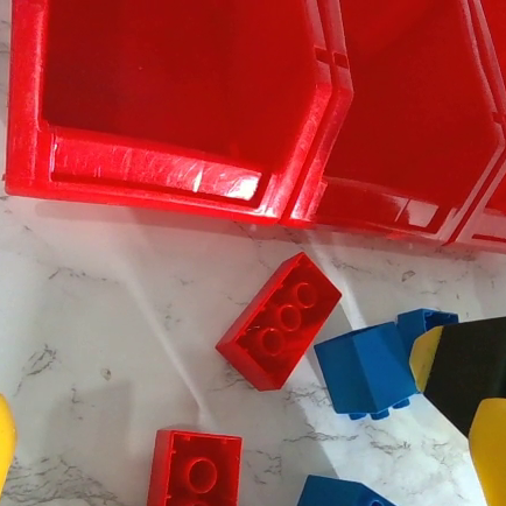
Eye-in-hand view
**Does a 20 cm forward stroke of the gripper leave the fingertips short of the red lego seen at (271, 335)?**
nope

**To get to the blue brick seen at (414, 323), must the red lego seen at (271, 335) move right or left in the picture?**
right

